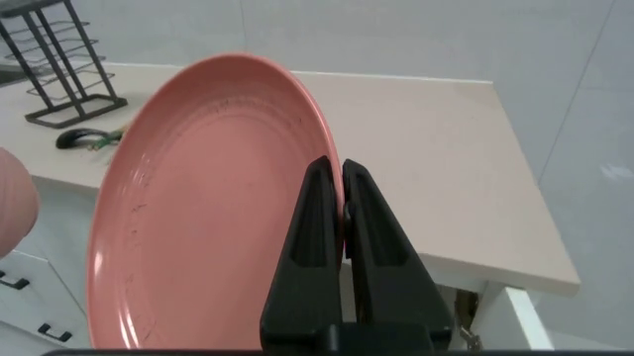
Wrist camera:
Prompt: Does the point at (402, 312) lie farther from the camera than the plate at (209, 207)? Answer in JSON.
Response: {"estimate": false}

Prompt: Can you tell how far the point at (335, 202) is from the camera (meters)? Roughly is fine. Answer in JSON.
Response: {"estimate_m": 0.10}

Prompt: Does the point at (619, 292) sit beyond the 2 m mark from the camera? Answer in JSON.
Response: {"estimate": false}

Prompt: Determine whether the point at (188, 311) is positioned farther from the camera than the point at (605, 105). Answer in JSON.
Response: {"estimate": false}

Prompt: What distance is the point at (416, 137) from the camera at (meters)? Roughly is fine. Answer in JSON.
Response: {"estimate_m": 0.48}

Prompt: How far are the plate at (209, 207) and the point at (335, 202) from each other (meters)? Roughly is fine. Answer in JSON.
Response: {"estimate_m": 0.08}

